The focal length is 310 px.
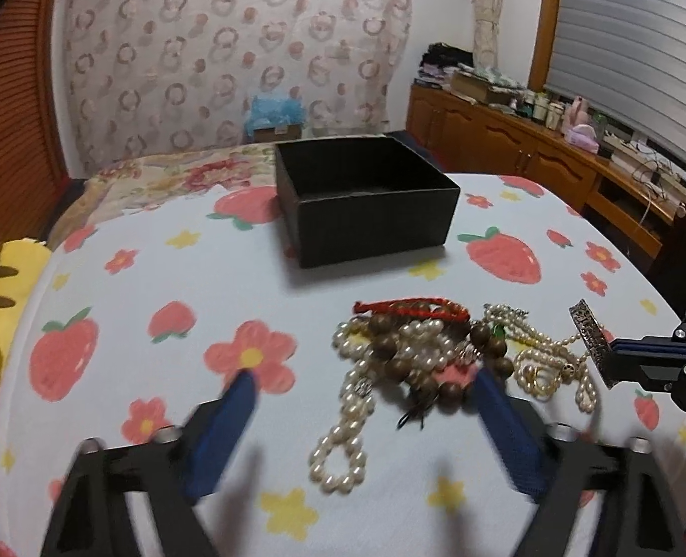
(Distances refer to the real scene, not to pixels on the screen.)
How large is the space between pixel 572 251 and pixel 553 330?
14.4cm

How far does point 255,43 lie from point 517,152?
5.435 ft

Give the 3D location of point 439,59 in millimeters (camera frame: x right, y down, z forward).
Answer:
(624, -1503, 1629)

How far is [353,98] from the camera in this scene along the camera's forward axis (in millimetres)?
1866

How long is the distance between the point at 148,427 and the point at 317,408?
0.320ft

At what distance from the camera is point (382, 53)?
5.502ft

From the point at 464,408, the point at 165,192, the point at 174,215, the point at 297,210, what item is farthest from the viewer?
the point at 165,192

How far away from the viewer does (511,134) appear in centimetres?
126.1

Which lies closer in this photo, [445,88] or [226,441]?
[226,441]

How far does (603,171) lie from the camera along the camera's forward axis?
84.9 centimetres

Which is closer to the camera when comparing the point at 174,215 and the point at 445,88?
the point at 174,215

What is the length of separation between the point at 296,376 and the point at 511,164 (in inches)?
62.24

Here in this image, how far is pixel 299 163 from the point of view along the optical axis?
290mm

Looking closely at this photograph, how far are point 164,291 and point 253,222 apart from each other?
0.342 ft

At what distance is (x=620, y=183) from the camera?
0.786m

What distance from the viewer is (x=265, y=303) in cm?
20.2

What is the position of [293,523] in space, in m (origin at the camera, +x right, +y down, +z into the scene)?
(-0.024, 0.108, 0.104)

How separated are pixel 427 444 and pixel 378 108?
88.17 inches

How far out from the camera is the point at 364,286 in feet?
0.714

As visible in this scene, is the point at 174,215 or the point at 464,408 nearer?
the point at 464,408

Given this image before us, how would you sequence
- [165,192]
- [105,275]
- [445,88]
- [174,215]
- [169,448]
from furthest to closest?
[445,88], [165,192], [174,215], [105,275], [169,448]

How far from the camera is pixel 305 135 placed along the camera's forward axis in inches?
77.24

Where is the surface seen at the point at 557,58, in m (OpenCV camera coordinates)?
(1.263, -1.373, 1.166)
